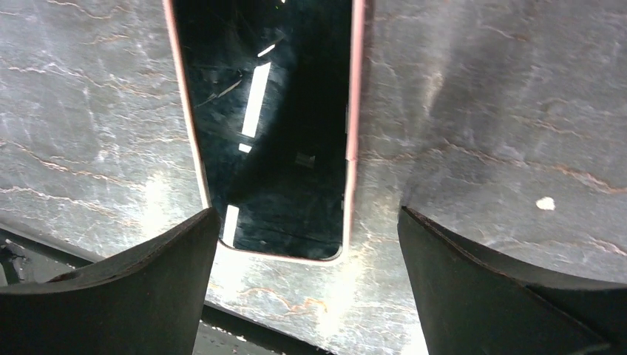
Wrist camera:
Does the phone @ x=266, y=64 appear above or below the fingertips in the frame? In the frame, the phone @ x=266, y=64 is above the fingertips.
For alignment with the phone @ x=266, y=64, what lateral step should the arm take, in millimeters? About 17 mm to the left.
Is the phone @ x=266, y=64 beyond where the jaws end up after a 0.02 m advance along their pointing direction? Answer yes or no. yes
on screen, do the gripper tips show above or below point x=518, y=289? In the camera image, the gripper tips are above point x=518, y=289.
